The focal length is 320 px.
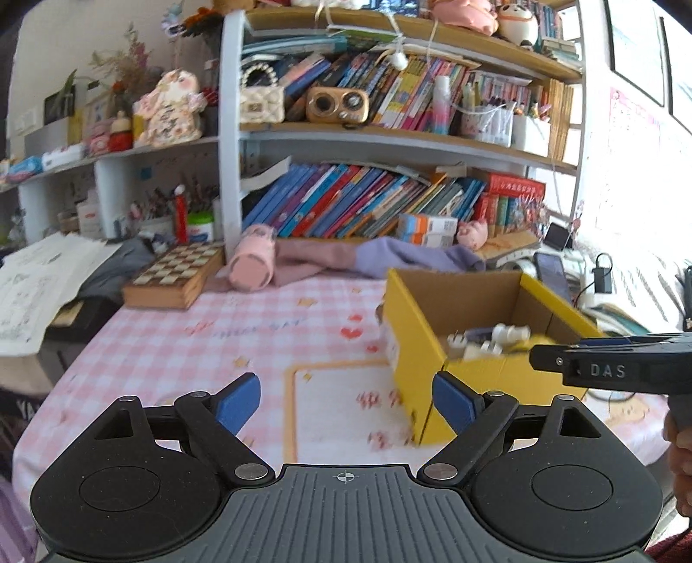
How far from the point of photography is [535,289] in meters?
0.45

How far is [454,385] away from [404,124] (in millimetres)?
774

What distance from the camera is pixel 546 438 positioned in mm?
65

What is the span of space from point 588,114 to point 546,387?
846 mm

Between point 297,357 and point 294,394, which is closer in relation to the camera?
point 294,394

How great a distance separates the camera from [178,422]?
81 mm

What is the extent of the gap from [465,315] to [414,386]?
0.22 m

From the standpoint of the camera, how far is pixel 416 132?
680 millimetres

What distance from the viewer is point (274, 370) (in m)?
0.42

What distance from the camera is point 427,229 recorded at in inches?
30.97

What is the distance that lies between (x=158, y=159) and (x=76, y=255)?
45.9 centimetres

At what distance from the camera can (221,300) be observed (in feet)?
1.93

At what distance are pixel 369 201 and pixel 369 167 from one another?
8.9cm

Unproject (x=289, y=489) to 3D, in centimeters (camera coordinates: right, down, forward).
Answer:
(-1.2, 3.7, 5.5)

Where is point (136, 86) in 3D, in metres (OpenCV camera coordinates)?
(-0.598, -0.598, 0.615)

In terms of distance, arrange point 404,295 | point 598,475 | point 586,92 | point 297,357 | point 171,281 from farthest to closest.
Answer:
point 586,92
point 171,281
point 297,357
point 404,295
point 598,475

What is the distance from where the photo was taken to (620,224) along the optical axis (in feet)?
3.71

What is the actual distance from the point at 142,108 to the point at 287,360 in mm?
650

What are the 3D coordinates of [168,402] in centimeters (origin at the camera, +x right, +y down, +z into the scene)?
(-22.7, 13.0, 34.7)

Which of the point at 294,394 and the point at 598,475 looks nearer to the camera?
the point at 598,475

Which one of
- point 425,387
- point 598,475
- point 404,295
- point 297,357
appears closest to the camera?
point 598,475

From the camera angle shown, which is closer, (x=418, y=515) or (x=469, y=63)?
(x=418, y=515)

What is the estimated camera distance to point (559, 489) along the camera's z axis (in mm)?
47
